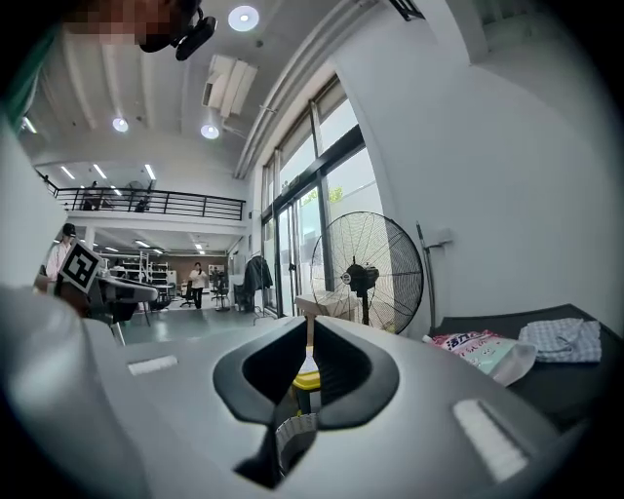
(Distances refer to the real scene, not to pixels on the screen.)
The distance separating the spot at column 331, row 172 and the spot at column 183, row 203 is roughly 464.8 centimeters.
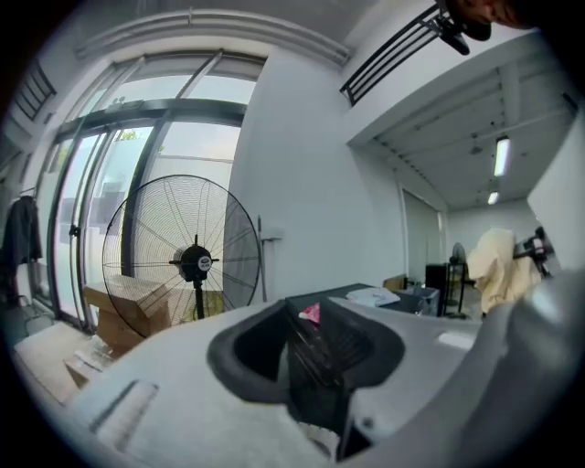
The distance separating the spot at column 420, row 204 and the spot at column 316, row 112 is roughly 264.4 centimeters.
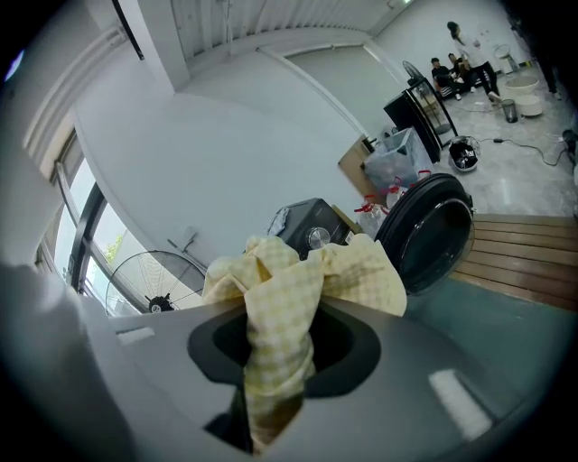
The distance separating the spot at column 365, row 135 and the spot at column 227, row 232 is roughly 176.9 centimeters.
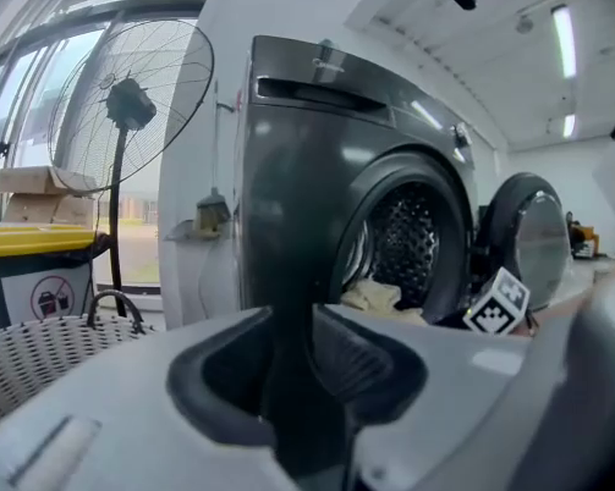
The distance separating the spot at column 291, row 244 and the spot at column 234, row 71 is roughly 118.8 centimeters.
